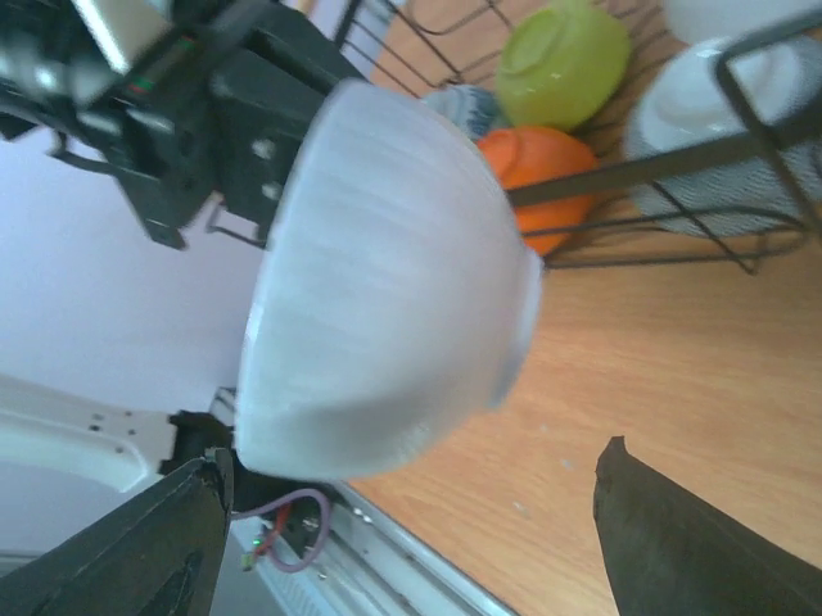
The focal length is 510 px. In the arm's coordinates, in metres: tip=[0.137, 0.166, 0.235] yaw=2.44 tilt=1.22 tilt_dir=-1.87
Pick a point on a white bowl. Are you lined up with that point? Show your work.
White bowl: pixel (385, 282)
Where the gripper would land if lowered straight down: (785, 572)
Error right in the image ≈ 0.006 m (measured in the arm's xy plane; from this camera angle, the point appears left of the landing spot)
Error up in the image ≈ 0.038 m
Image right, in the arm's axes = (cos(yaw), sin(yaw)) = (cos(2.44), sin(2.44)) = (-0.764, 0.645)
Image up, in the arm's axes = (-sin(yaw), cos(yaw)) = (-0.645, -0.764)
Move = error right × image right + error up × image up = 0.006 × (-0.764, 0.645) + 0.038 × (-0.645, -0.764) = (-0.029, -0.025) m
Goal = tip + move = (0.137, 0.166) + (-0.029, -0.025) = (0.108, 0.141) m
Length of the move = √((-0.029)² + (-0.025)²) = 0.038 m
Lined up (within 0.02 m)? 0.038 ≥ 0.02, so no
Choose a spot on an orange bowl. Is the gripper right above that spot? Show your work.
Orange bowl: pixel (540, 167)
Where the gripper would land if lowered straight down: (785, 572)
Error right in the image ≈ -0.039 m
Error up in the image ≈ 0.242 m
Image right, in the arm's axes = (cos(yaw), sin(yaw)) = (cos(2.44), sin(2.44)) = (-0.764, 0.645)
Image up, in the arm's axes = (-sin(yaw), cos(yaw)) = (-0.645, -0.764)
Move = error right × image right + error up × image up = -0.039 × (-0.764, 0.645) + 0.242 × (-0.645, -0.764) = (-0.126, -0.210) m
Goal = tip + move = (0.137, 0.166) + (-0.126, -0.210) = (0.011, -0.044) m
Length of the move = √((-0.126)² + (-0.210)²) = 0.245 m
Lined up (within 0.02 m)? 0.245 ≥ 0.02, so no
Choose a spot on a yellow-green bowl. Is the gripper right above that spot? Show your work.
Yellow-green bowl: pixel (565, 58)
Where the gripper would land if lowered straight down: (785, 572)
Error right in the image ≈ -0.002 m
Error up in the image ≈ 0.329 m
Image right, in the arm's axes = (cos(yaw), sin(yaw)) = (cos(2.44), sin(2.44)) = (-0.764, 0.645)
Image up, in the arm's axes = (-sin(yaw), cos(yaw)) = (-0.645, -0.764)
Move = error right × image right + error up × image up = -0.002 × (-0.764, 0.645) + 0.329 × (-0.645, -0.764) = (-0.211, -0.253) m
Goal = tip + move = (0.137, 0.166) + (-0.211, -0.253) = (-0.074, -0.087) m
Length of the move = √((-0.211)² + (-0.253)²) = 0.329 m
Lined up (within 0.02 m)? 0.329 ≥ 0.02, so no
